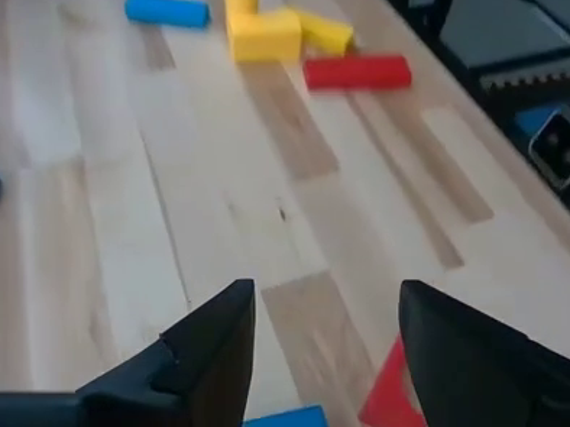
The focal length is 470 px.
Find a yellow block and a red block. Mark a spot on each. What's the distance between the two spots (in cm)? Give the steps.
Yellow block: at (265, 35), depth ≈ 39.8 cm
Red block: at (378, 71), depth ≈ 39.6 cm
Gap in the image plane ≈ 10.1 cm
Depth gap = 39.8 - 39.6 = 0.2 cm
Straight-line distance = √(gap in the image plane² + depth gap²) = √(10.1² + 0.2²) = 10.1 cm
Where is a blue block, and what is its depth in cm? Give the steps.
Location: (149, 7)
Edge pixels: (125, 5), (209, 16)
Size in the image = √((209 - 125)² + (16 - 5)²) = 85 px
Actual size ≈ 7.9 cm
Depth = focal length · actual size / size in the image = 470 · 7.9 / 85 = 43.7 cm
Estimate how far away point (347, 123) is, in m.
0.377
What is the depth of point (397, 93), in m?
0.402
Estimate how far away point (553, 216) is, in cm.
33.4
